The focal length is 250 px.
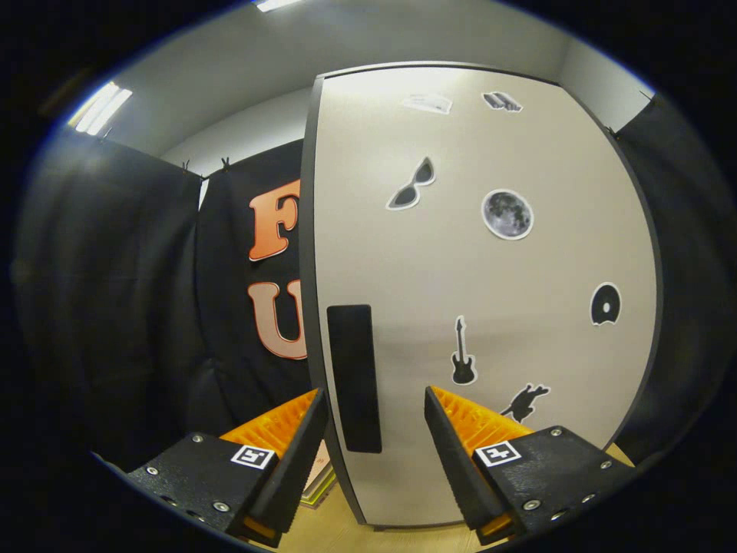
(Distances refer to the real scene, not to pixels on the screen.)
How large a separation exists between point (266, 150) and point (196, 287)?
2.574 feet

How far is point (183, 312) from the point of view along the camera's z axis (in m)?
0.840

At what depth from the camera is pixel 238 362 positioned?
87.5 cm

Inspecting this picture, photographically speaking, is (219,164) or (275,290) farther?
(219,164)

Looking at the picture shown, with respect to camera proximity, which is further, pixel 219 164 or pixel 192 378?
pixel 219 164

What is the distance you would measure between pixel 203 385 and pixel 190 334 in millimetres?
257

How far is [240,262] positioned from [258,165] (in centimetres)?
49.1

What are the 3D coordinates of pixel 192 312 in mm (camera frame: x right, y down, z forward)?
(-760, 166, 882)

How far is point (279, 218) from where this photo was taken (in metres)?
0.860

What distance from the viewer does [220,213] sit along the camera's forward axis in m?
0.951

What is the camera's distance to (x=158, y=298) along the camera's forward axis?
73.6cm

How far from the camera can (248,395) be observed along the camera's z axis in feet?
2.814

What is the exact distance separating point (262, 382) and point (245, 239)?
2.132 feet

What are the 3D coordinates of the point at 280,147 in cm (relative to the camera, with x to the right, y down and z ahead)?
(-37.9, -64.2, 90.4)

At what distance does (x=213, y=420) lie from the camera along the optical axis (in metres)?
0.746

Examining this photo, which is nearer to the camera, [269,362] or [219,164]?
[269,362]

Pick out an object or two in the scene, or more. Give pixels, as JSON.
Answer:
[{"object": "cabinet door", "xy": [490, 268]}]

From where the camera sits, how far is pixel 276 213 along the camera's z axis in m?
0.865
